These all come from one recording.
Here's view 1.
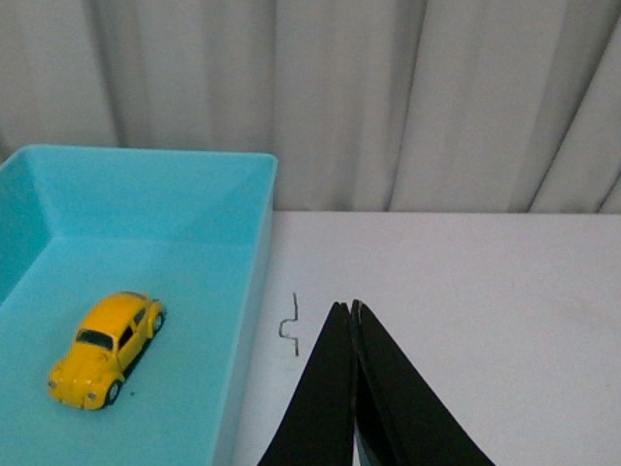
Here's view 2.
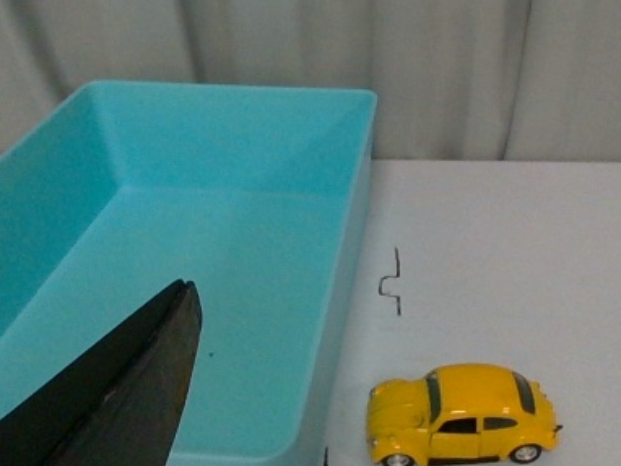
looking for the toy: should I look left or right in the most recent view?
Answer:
right
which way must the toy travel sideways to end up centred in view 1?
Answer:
right
